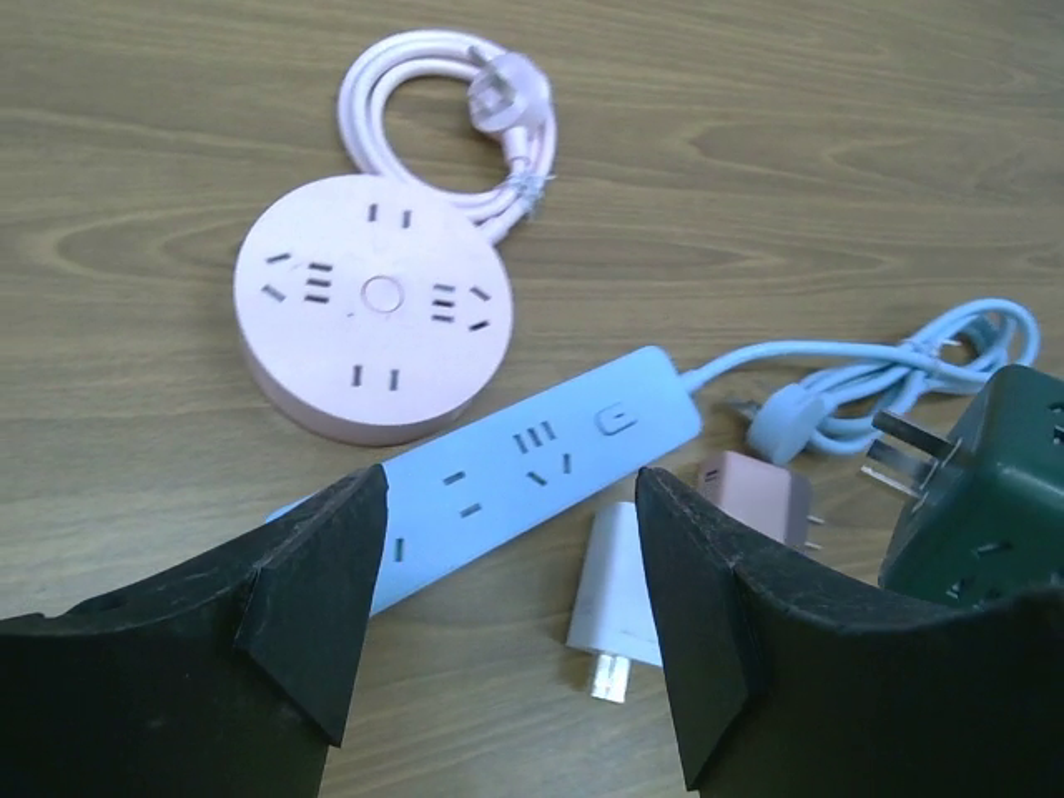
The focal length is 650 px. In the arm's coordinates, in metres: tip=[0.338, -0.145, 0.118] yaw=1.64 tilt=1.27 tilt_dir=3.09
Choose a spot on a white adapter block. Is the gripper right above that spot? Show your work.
White adapter block: at (371, 291)
Going straight down, the gripper lands at: (436, 535)
Offset right in the picture: about -0.029 m
Offset up in the picture: about 0.085 m
Picture right, in the arm's axes = (cos(yaw), sin(yaw)) = (cos(1.64), sin(1.64)) = (-0.069, 0.998)
Picture up, in the arm's axes = (-sin(yaw), cos(yaw)) = (-0.998, -0.069)
Move = offset right * picture right + offset up * picture up = -0.029 * (-0.069, 0.998) + 0.085 * (-0.998, -0.069) = (-0.083, -0.035) m
Target = tip + move = (0.338, -0.145) + (-0.083, -0.035) = (0.255, -0.180) m
Distance to move = sqrt((-0.083)^2 + (-0.035)^2) = 0.090 m
Lined up (within 0.02 m)? 0.090 >= 0.02, so no
